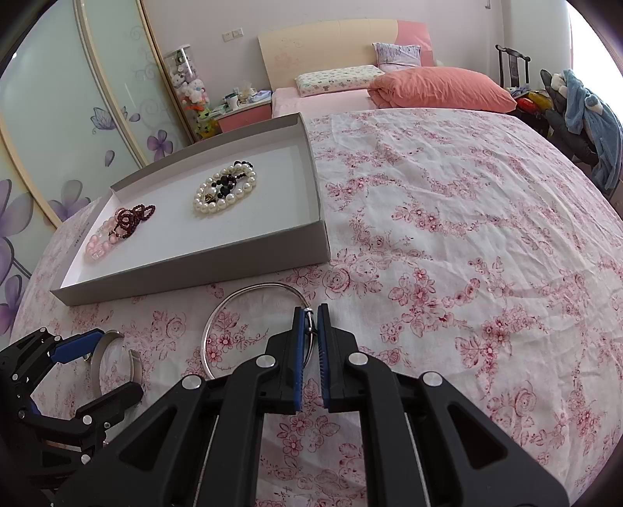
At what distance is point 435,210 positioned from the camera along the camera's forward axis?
0.537 feet

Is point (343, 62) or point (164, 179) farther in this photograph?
point (343, 62)

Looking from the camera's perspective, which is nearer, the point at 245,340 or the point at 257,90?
the point at 245,340

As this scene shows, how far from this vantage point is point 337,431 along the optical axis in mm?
89

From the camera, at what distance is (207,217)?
0.208 m

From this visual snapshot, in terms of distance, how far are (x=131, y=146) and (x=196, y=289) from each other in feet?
5.354

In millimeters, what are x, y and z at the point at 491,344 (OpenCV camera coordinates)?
(97, 49, 96)

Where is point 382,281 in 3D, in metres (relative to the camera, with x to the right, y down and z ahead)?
(0.042, 0.016, 0.136)

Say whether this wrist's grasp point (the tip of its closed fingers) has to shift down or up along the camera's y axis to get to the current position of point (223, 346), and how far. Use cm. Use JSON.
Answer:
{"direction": "down", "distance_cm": 1.8}

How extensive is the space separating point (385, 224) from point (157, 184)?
315 millimetres

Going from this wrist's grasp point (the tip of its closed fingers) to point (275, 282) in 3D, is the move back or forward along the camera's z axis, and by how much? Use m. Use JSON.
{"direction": "forward", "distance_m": 0.020}

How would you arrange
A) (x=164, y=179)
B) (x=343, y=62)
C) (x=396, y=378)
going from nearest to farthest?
(x=396, y=378) < (x=164, y=179) < (x=343, y=62)

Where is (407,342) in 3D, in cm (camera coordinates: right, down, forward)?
(5.0, 4.6, 11.0)

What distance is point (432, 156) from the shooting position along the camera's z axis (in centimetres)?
21.0

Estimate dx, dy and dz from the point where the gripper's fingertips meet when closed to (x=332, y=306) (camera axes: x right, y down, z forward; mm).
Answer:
(11, -7, 3)

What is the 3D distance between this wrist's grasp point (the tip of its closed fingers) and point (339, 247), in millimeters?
52

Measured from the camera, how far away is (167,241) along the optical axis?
199mm

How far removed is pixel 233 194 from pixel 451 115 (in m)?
0.342

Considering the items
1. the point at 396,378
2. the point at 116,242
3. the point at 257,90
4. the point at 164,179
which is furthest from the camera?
the point at 257,90

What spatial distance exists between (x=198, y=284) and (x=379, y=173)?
17.6 centimetres

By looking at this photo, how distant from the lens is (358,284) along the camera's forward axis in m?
0.138

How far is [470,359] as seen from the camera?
0.311ft

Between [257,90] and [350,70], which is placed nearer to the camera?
[350,70]

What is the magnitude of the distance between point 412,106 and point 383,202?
0.952 m

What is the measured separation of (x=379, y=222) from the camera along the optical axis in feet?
0.543

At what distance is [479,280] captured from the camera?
121mm

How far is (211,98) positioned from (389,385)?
2.386 meters
